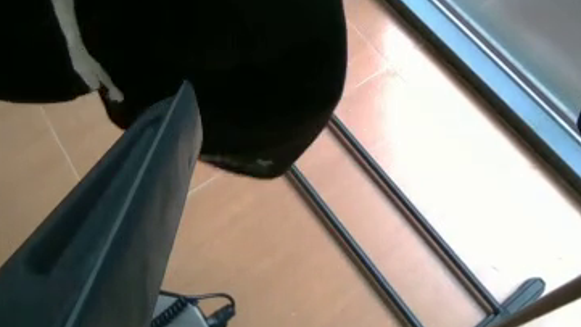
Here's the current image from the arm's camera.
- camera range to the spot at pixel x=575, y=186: 3.9 ft
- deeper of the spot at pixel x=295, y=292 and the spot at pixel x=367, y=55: the spot at pixel x=367, y=55
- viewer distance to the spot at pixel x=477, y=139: 4.2 ft
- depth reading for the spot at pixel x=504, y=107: 4.2 ft
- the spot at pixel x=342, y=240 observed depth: 4.0 ft
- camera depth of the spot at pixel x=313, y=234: 4.1 ft
